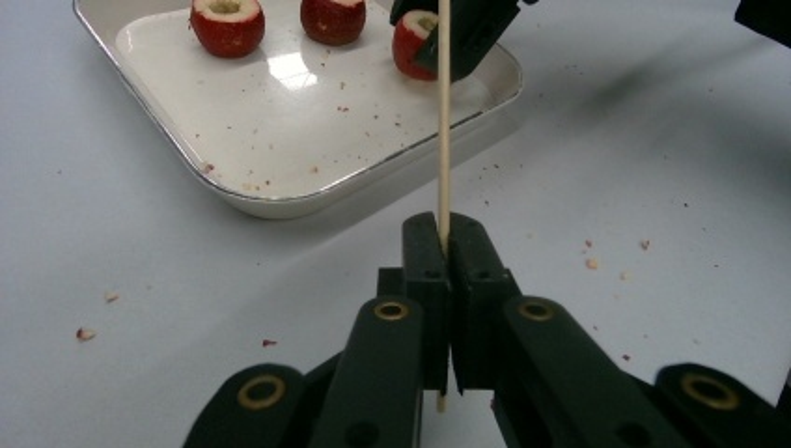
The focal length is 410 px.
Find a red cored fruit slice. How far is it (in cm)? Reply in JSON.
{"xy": [226, 21], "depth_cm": 16.3}
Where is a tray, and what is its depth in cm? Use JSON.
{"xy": [291, 122], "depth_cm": 16.1}
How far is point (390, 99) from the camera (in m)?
0.180
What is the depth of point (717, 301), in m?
0.149
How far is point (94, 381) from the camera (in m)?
0.100
